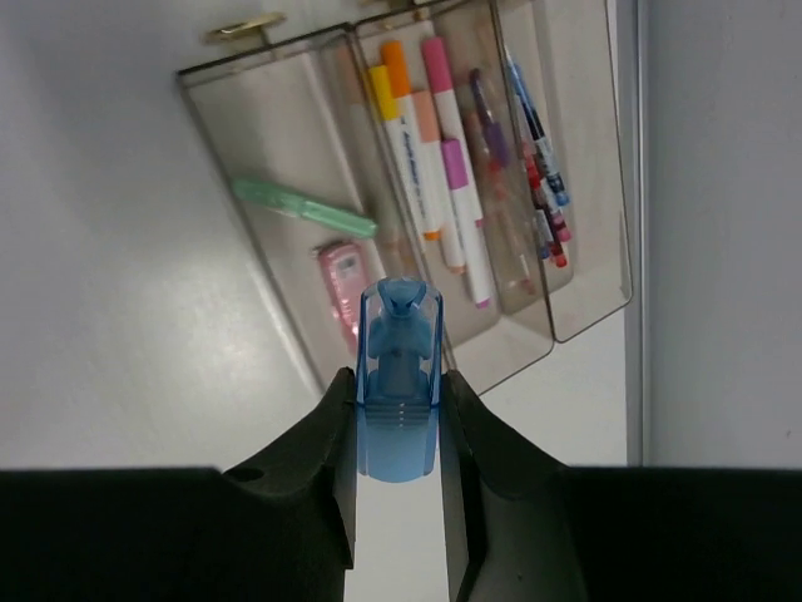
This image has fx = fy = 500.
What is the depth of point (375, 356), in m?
0.127
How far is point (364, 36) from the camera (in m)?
0.282
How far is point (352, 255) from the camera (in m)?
0.315
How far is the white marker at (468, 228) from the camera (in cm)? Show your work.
Actual size ≈ 12.0 cm
Opposite edges: (450, 140), (485, 306)
Apparent size = √((485 − 450)² + (306 − 140)²) = 170 px
Distance from the camera = focal length × actual size / apparent size = 500 × 12.0 / 170 = 35.3 cm
